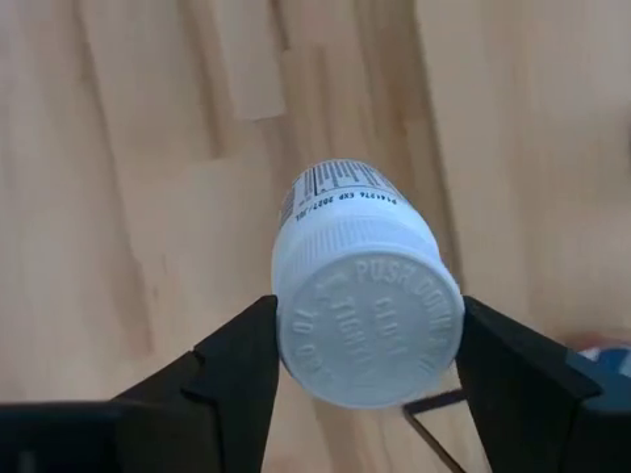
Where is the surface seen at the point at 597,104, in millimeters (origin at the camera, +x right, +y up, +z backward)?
(149, 69, -218)

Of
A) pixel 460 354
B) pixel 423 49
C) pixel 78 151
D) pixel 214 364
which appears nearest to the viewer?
pixel 214 364

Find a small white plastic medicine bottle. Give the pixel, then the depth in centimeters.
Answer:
(360, 296), 9.0 centimeters

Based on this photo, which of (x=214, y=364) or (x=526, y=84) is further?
(x=526, y=84)

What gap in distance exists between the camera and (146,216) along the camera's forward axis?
326 millimetres

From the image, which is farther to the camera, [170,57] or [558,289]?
[170,57]

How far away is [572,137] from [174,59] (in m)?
0.279

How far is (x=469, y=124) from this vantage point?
0.208 metres

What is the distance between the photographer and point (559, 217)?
214 millimetres

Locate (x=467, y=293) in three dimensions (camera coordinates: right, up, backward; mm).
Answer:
(75, -28, -207)

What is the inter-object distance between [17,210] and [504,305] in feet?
1.082

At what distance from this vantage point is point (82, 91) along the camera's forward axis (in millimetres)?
320

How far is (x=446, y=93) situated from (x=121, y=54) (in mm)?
249

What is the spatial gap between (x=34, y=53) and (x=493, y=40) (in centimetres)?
31.3

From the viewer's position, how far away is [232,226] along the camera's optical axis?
335 mm

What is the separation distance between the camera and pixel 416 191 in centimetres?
35.8

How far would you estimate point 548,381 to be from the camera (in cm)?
6.4

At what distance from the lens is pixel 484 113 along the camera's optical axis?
20.9 cm
